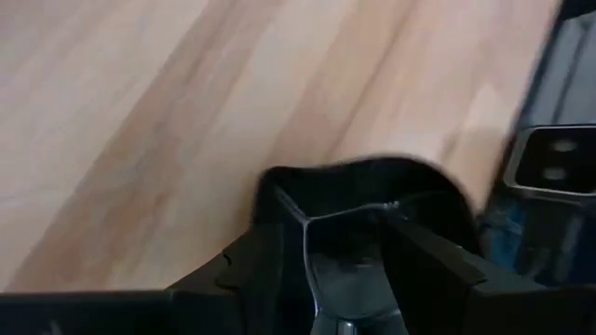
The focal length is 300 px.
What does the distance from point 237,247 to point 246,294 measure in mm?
19

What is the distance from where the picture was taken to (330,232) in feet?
0.42

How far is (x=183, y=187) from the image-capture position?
0.349 ft

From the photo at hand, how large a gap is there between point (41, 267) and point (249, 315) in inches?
2.71

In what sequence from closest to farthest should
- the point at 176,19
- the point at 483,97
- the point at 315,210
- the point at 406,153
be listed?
1. the point at 176,19
2. the point at 315,210
3. the point at 406,153
4. the point at 483,97

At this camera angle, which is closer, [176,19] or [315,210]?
[176,19]

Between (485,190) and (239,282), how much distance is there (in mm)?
185

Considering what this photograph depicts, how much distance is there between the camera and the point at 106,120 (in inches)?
3.71

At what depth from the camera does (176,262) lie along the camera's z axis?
0.347 ft

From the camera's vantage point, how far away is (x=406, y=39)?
155 millimetres

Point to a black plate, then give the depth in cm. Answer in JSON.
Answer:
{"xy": [372, 209], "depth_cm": 13.2}

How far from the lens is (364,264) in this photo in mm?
133

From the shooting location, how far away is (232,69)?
0.11m

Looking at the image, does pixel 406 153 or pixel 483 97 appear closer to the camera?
pixel 406 153

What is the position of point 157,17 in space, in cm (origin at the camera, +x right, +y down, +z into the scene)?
(-4.8, -5.2, 10.0)

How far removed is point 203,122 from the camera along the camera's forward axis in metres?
0.11

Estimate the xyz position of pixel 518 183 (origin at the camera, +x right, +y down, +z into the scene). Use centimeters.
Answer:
(13.2, 0.8, 18.2)

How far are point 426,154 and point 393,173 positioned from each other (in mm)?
47
